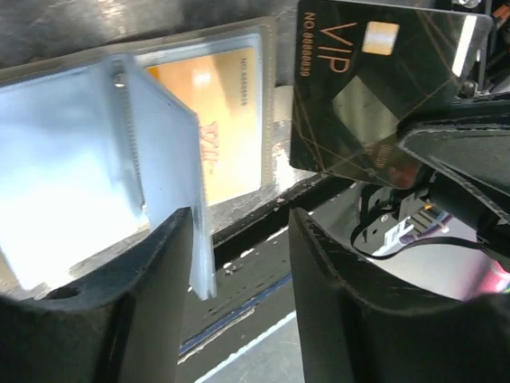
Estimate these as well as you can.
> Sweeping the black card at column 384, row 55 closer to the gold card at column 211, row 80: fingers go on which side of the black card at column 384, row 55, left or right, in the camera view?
right
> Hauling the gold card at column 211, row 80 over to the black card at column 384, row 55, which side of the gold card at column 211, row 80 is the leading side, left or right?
right
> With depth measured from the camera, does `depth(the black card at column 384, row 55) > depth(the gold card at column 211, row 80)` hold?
no
